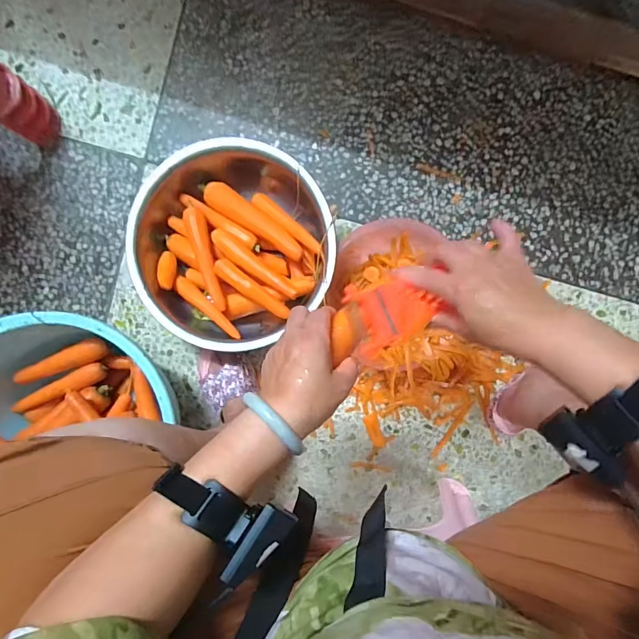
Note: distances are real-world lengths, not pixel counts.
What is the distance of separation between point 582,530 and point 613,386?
0.567 feet

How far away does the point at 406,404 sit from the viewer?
730mm

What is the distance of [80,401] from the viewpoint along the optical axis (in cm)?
63.8

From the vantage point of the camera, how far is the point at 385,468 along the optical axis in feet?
2.336

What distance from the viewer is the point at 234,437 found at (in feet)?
1.032

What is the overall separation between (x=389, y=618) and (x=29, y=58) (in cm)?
108.7

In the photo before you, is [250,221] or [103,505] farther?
[250,221]

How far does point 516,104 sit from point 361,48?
31.0 cm

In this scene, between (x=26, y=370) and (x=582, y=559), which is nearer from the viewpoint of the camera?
(x=582, y=559)

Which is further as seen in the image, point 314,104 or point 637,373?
point 314,104

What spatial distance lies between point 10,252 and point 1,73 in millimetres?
292

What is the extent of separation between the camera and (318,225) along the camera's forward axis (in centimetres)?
69.9

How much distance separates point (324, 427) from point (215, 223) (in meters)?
0.420

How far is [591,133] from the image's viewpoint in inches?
29.78

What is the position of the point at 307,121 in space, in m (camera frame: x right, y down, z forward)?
(-0.019, -0.364, 0.799)

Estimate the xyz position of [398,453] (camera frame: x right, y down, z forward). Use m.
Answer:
(0.157, 0.265, 0.723)

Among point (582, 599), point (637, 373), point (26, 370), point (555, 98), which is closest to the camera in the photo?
point (637, 373)

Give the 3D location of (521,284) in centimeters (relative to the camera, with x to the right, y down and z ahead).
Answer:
(17.5, -2.8, 33.1)

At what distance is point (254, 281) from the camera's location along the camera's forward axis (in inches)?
26.94

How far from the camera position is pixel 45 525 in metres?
0.295

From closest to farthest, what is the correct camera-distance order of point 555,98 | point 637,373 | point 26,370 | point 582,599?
point 637,373, point 582,599, point 26,370, point 555,98

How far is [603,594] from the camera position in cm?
29.4

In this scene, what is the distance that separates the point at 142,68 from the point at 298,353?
752mm
